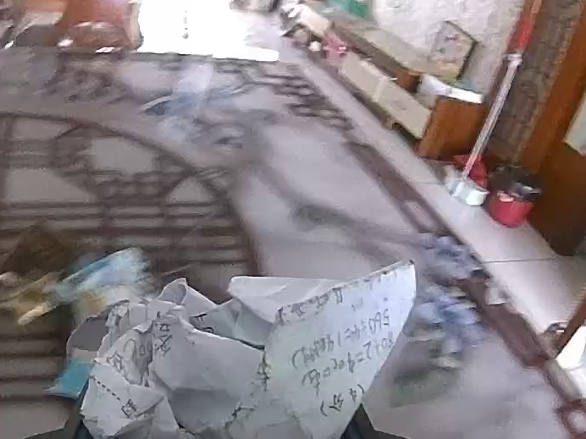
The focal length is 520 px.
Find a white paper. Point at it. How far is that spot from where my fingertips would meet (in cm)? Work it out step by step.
Where the fingertips would meet: pixel (217, 400), depth ≈ 13.1 cm
White paper: pixel (229, 403), depth ≈ 9.5 cm
Forward = object depth − fingertip depth = 9.5 − 13.1 = -3.6 cm
Right of the fingertips ≈ 0.2 cm
Down from the fingertips ≈ -0.9 cm
Total distance = √(forward² + right² + down²) = √((-3.6)² + 0.2² + (-0.9)²) = 3.7 cm
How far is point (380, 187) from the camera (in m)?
0.533
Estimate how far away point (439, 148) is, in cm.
253.5
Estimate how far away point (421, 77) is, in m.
2.589
